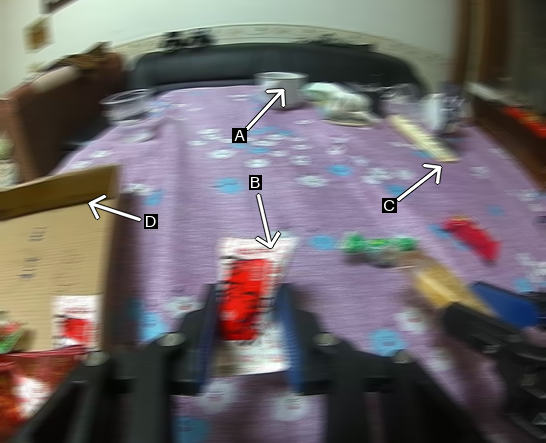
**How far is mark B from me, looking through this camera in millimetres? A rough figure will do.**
The depth is 130 mm.

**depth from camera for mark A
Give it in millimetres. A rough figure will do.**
Close to 424 mm.

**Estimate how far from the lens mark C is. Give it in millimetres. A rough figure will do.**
316 mm, roughly.

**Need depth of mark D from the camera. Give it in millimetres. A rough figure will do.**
216 mm.

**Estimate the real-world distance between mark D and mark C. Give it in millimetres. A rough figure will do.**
Looks like 452 mm.

